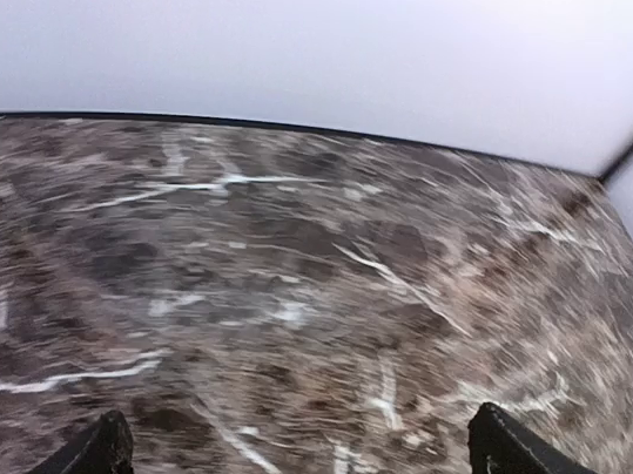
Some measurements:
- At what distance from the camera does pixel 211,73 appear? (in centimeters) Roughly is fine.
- 43 cm
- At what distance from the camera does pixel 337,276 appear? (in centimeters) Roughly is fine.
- 39 cm
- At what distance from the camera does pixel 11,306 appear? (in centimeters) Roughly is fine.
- 28 cm
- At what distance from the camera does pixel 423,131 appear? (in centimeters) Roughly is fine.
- 57 cm
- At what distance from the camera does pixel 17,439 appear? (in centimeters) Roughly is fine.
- 22 cm
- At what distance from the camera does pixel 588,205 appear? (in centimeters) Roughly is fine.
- 62 cm
